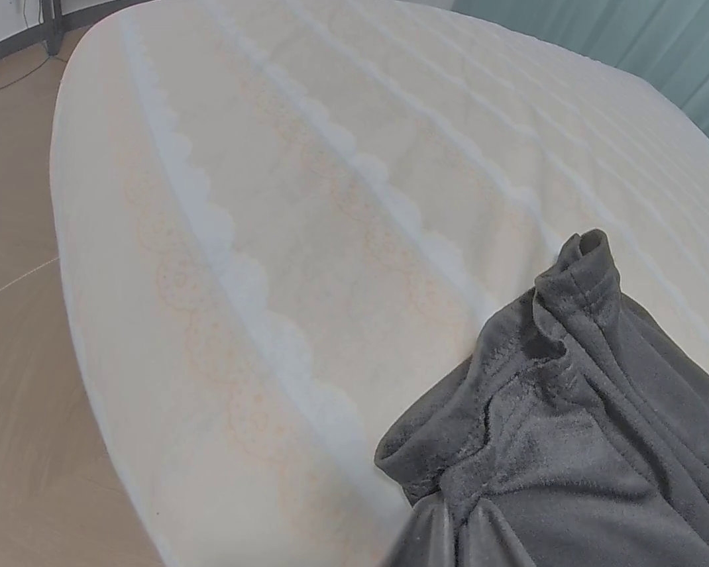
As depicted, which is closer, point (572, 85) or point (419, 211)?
point (419, 211)

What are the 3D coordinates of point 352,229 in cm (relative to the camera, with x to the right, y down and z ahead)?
(-0.1, -2.3, 14.7)

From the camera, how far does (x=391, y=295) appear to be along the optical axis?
132mm

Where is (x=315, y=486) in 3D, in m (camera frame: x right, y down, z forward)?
(-0.014, 0.059, 0.093)

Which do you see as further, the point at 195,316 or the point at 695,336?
the point at 695,336

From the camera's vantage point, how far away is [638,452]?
10.5cm

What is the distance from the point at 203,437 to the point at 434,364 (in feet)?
0.262

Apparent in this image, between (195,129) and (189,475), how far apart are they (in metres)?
0.157

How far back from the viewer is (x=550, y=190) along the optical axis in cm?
19.7

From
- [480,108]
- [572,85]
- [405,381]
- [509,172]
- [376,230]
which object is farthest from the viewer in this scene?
[572,85]

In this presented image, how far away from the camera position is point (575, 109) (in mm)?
322

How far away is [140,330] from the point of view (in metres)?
0.117

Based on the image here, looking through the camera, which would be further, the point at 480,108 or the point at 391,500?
the point at 480,108

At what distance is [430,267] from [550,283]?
5.7 centimetres

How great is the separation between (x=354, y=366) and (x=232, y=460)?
49mm

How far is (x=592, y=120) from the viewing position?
31.7 cm

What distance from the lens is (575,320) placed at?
0.443ft

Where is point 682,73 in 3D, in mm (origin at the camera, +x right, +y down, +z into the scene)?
(1219, -927, 869)

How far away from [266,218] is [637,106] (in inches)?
28.75

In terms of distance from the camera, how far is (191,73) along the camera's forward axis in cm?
20.5

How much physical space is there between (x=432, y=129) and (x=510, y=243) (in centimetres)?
9.6

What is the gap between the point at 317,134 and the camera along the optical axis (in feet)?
0.597

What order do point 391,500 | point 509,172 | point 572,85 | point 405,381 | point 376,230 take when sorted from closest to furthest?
point 391,500
point 405,381
point 376,230
point 509,172
point 572,85
